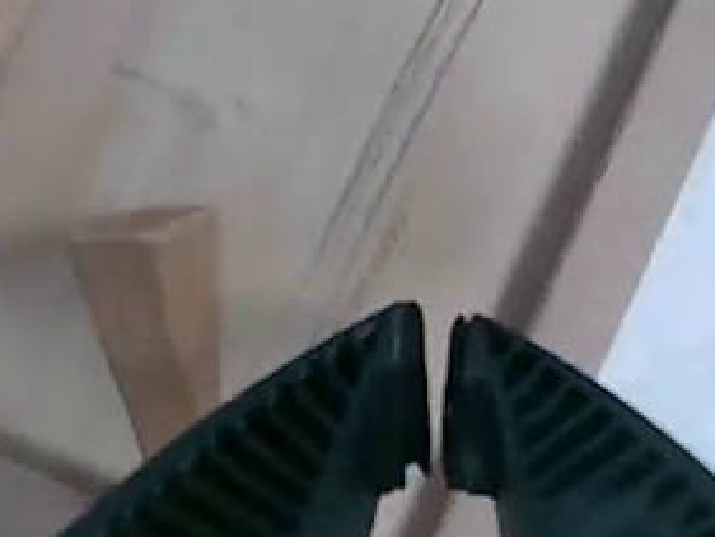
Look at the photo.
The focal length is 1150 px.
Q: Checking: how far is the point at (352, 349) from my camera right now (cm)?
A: 12.1 cm.
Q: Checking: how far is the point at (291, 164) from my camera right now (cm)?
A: 14.7 cm.
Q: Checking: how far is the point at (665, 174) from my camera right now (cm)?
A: 13.9 cm.
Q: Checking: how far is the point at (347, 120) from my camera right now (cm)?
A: 14.6 cm.
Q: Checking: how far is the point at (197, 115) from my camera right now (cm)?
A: 14.7 cm.
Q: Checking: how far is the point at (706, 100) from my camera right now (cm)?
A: 13.7 cm.
